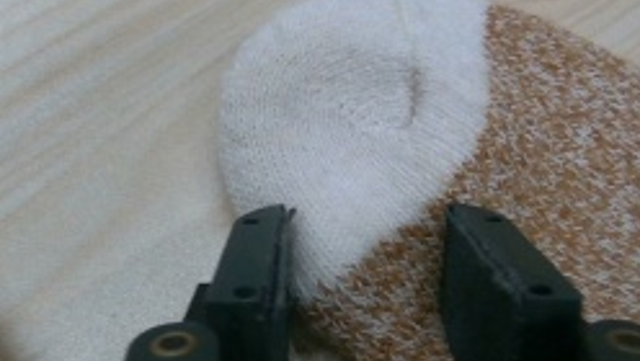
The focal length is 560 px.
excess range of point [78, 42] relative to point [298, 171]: 3 cm
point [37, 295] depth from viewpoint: 10 cm
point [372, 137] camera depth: 10 cm
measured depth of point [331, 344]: 10 cm
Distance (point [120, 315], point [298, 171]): 4 cm
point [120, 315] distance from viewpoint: 11 cm
